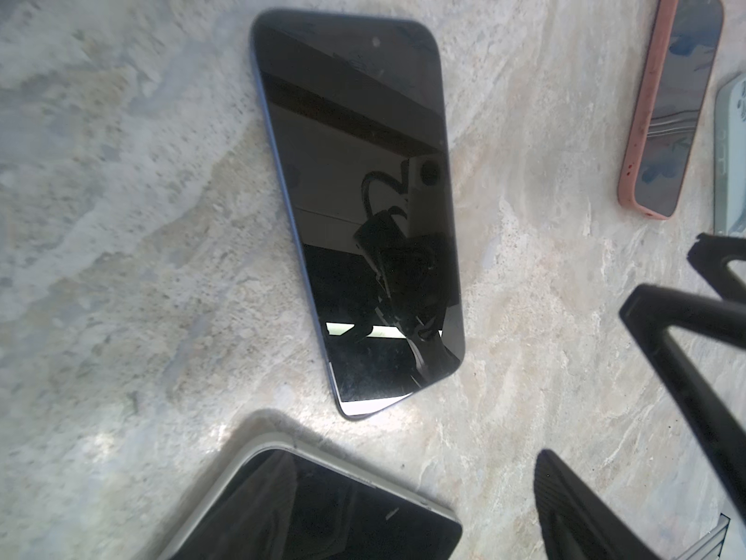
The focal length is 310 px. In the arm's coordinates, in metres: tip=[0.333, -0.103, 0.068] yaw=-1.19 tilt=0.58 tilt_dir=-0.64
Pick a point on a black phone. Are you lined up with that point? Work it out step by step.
Black phone: at (348, 73)
Going straight down, the gripper lands at: (355, 392)
Error right in the image ≈ 0.000 m
Error up in the image ≈ 0.118 m
Image right, in the arm's axes = (cos(yaw), sin(yaw)) = (cos(-1.19), sin(-1.19)) = (0.372, -0.928)
Image up, in the arm's axes = (-sin(yaw), cos(yaw)) = (0.928, 0.372)
Move = error right × image right + error up × image up = 0.000 × (0.372, -0.928) + 0.118 × (0.928, 0.372) = (0.110, 0.044) m
Target = tip + move = (0.333, -0.103) + (0.110, 0.044) = (0.443, -0.059) m
Length of the move = √(0.110² + 0.044²) = 0.118 m
Lined up (within 0.02 m)? 0.118 ≥ 0.02, so no
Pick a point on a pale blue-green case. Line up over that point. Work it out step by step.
Pale blue-green case: at (737, 109)
Going straight down, the gripper lands at: (355, 392)
Error right in the image ≈ 0.381 m
Error up in the image ≈ 0.169 m
Image right, in the arm's axes = (cos(yaw), sin(yaw)) = (cos(-1.19), sin(-1.19)) = (0.372, -0.928)
Image up, in the arm's axes = (-sin(yaw), cos(yaw)) = (0.928, 0.372)
Move = error right × image right + error up × image up = 0.381 × (0.372, -0.928) + 0.169 × (0.928, 0.372) = (0.299, -0.291) m
Target = tip + move = (0.333, -0.103) + (0.299, -0.291) = (0.632, -0.394) m
Length of the move = √(0.299² + (-0.291)²) = 0.417 m
Lined up before moving (within 0.02 m)? 0.417 ≥ 0.02, so no
